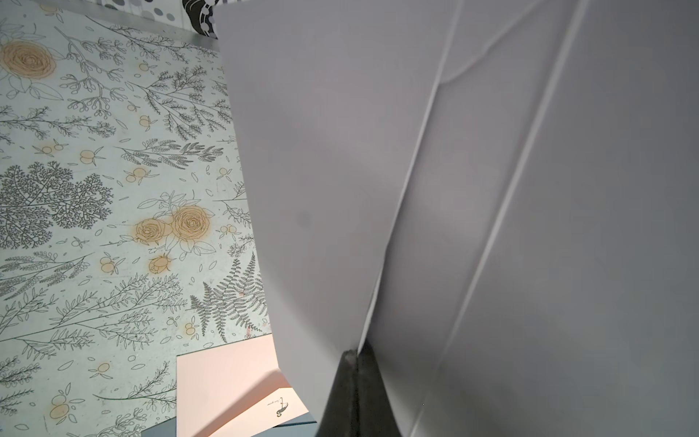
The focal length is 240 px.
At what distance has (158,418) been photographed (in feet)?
0.91

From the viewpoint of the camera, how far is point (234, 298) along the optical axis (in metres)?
0.33

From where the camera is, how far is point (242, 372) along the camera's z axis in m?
0.32

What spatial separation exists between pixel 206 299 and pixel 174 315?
0.117 ft

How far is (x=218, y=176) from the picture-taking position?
1.118 feet

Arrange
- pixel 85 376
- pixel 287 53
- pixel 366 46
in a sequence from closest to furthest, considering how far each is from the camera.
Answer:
pixel 366 46 < pixel 287 53 < pixel 85 376

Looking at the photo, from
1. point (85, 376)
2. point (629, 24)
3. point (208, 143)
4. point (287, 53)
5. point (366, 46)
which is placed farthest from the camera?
point (208, 143)

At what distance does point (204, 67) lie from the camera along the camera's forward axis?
0.35m

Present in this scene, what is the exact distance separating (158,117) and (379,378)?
0.39 meters

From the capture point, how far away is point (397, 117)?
2.42 inches

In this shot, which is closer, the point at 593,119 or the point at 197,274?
the point at 593,119

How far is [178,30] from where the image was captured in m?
0.35

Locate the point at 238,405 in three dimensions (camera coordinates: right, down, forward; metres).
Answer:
(-0.148, 0.223, 0.315)

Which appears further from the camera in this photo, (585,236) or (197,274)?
(197,274)

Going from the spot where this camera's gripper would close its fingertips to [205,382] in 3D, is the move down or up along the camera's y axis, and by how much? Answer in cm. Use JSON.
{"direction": "down", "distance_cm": 13.6}

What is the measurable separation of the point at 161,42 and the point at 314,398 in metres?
0.44

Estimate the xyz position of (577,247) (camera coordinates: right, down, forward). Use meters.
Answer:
(0.043, 0.005, 0.048)

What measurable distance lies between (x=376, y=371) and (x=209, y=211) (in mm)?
327

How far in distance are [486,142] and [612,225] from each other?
2.6cm

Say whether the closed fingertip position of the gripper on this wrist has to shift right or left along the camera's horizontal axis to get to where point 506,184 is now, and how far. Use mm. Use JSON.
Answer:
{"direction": "right", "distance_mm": 32}

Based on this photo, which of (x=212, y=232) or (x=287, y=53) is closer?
(x=287, y=53)

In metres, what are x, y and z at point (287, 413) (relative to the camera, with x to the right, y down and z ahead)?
(-0.090, 0.247, 0.334)

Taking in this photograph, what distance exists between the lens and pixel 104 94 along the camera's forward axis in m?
0.29

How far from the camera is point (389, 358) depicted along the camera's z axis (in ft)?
0.30

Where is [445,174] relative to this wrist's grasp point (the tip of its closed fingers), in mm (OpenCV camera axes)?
(22, -61, -36)

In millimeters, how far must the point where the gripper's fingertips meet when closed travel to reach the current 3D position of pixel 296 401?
316

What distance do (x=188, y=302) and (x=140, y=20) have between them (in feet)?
1.15
